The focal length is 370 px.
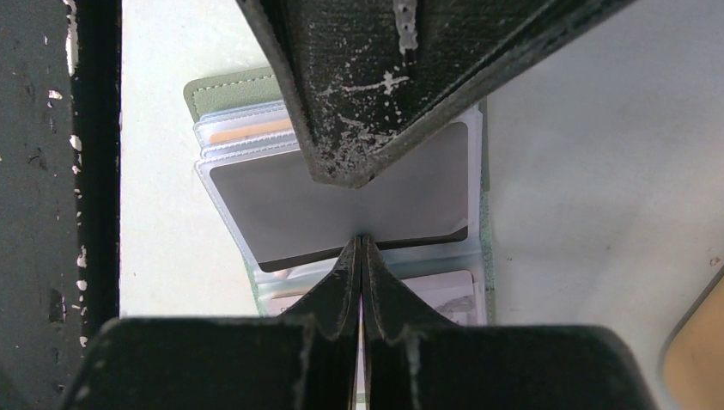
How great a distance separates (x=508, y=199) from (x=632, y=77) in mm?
59

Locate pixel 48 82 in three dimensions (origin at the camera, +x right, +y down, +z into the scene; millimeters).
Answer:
(-113, -44, 132)

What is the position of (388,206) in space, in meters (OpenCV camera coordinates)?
(0.010, 0.001, 0.138)

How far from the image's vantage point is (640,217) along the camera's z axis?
0.15m

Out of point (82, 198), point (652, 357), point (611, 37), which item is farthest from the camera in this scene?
point (652, 357)

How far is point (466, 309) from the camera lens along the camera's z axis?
154 millimetres

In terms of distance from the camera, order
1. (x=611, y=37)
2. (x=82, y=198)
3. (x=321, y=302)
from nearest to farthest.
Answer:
(x=321, y=302)
(x=611, y=37)
(x=82, y=198)

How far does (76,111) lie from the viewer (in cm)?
13.7

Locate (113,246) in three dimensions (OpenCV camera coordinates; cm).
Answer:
(-10.8, 1.8, 16.1)

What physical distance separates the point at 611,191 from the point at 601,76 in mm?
45

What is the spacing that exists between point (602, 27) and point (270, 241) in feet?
0.46

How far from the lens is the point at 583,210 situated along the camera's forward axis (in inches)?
5.80

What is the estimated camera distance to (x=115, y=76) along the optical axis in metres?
0.13

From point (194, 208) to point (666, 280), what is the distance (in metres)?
0.20

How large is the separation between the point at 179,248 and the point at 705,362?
22.2 cm

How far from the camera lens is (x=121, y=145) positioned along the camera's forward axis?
14.3cm

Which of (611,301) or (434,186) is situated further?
(611,301)

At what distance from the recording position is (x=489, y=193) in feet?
0.48

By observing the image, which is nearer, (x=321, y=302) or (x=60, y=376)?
(x=321, y=302)

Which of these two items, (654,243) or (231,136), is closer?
(231,136)

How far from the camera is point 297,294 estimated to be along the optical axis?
15.8 cm

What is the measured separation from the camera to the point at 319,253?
150 mm

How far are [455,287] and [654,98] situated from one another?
3.92 inches
